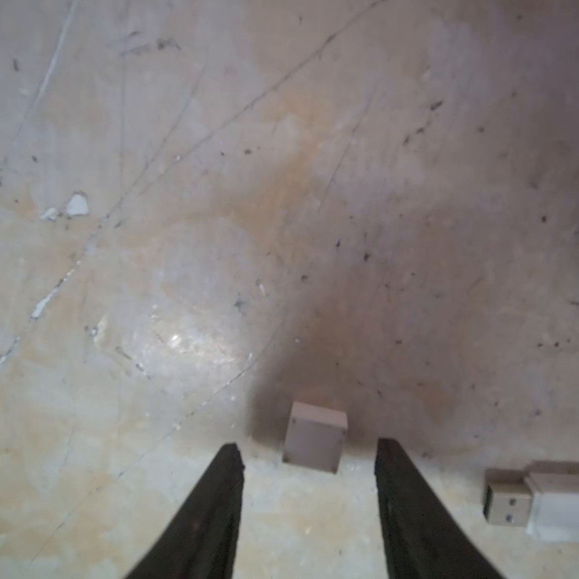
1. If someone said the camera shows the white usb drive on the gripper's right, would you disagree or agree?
Agree.
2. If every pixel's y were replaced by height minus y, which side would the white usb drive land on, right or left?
Right.
